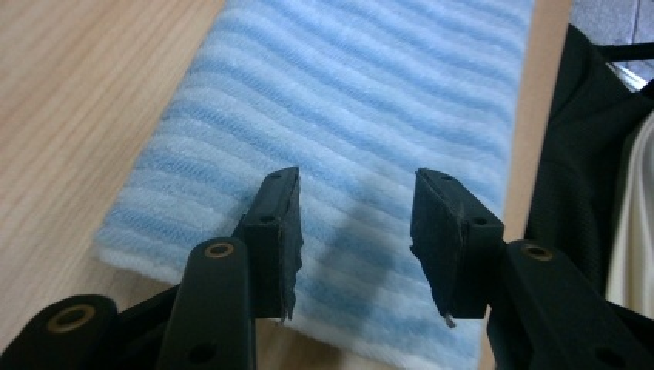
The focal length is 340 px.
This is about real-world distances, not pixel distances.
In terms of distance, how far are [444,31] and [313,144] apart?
0.322ft

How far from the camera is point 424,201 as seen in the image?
0.094 m

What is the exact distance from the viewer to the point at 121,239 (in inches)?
4.43

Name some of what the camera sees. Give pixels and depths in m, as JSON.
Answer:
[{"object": "striped cloth", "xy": [370, 139], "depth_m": 0.146}]

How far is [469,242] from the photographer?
73 millimetres

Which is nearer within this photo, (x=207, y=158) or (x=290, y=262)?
(x=290, y=262)

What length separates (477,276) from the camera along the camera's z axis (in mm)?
76

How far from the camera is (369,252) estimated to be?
129 mm

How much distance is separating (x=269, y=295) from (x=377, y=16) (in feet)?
0.477

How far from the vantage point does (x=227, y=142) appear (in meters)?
0.129

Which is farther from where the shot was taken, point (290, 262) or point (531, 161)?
point (531, 161)

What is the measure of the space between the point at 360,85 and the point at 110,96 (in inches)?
4.03

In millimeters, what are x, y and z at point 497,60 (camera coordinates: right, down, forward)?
(89, -65, 174)

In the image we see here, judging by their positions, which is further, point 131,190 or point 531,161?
point 531,161

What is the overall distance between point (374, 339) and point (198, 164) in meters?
0.090

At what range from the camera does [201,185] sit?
10.5 centimetres

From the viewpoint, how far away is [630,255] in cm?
17.6

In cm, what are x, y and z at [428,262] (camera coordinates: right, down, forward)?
(2.8, 2.1, 9.2)
